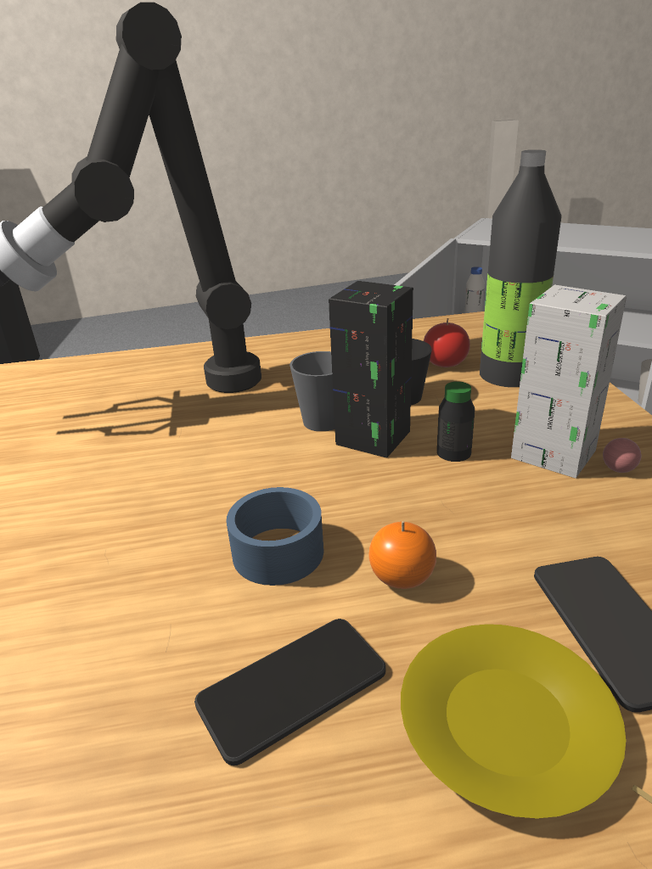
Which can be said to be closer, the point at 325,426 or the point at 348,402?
the point at 348,402

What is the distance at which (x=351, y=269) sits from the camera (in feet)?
14.075

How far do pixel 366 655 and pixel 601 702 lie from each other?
17.7cm

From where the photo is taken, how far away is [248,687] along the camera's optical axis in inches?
19.45

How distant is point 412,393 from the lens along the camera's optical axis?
0.878m

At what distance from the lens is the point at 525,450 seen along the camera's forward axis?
747mm

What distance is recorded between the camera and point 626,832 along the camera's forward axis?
398 mm

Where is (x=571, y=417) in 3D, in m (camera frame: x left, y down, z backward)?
(-0.268, -0.018, -0.692)

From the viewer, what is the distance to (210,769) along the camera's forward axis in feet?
1.467

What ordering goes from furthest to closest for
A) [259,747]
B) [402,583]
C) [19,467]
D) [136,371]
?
[136,371]
[19,467]
[402,583]
[259,747]

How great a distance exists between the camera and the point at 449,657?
50.5 centimetres

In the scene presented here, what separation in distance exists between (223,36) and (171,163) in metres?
3.234

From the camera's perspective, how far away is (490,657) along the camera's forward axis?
50.7 cm

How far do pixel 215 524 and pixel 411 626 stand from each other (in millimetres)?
246

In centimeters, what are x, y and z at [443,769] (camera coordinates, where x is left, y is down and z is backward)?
(-7.9, 22.4, -42.3)

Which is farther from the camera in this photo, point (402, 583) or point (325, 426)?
point (325, 426)

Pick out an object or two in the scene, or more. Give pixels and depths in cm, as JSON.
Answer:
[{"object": "phone", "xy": [605, 625], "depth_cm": 53.0}]

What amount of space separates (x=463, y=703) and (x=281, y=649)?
150mm
